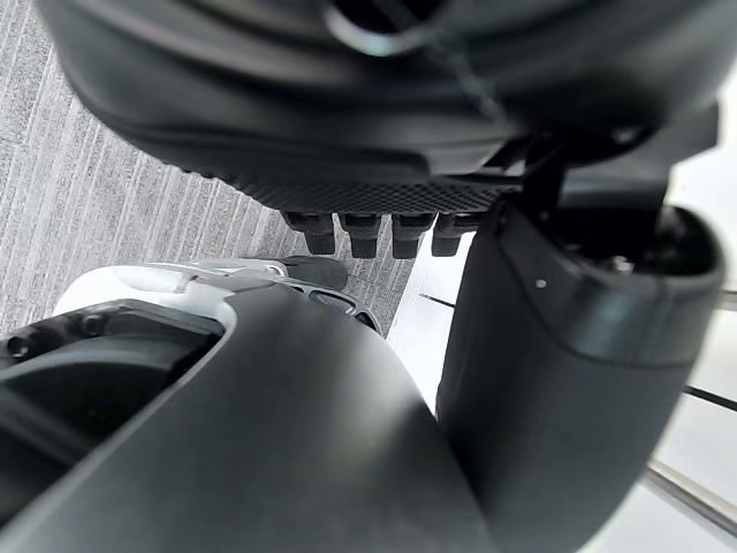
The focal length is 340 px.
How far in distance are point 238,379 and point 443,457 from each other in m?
0.047

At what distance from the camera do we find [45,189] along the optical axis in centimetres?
53.5

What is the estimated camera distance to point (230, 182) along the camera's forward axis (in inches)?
2.71

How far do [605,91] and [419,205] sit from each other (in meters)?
0.042

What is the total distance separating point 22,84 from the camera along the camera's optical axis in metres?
0.504

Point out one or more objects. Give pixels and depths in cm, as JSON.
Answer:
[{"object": "grey floor", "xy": [69, 219], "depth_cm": 55.0}]

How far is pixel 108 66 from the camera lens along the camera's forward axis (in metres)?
0.043

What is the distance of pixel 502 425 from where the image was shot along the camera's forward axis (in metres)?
0.061

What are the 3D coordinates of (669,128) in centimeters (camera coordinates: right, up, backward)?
(3.8, 2.2, -4.6)

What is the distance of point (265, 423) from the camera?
6.4 cm

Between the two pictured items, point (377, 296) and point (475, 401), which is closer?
point (475, 401)

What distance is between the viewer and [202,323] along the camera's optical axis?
128mm

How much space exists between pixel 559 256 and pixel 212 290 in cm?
14.4

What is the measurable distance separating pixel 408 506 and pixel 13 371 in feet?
0.320

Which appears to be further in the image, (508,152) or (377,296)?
(377,296)

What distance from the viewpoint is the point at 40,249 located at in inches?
21.77

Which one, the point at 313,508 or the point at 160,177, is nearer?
the point at 313,508

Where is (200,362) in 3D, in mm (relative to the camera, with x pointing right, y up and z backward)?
(-40, -15, -75)
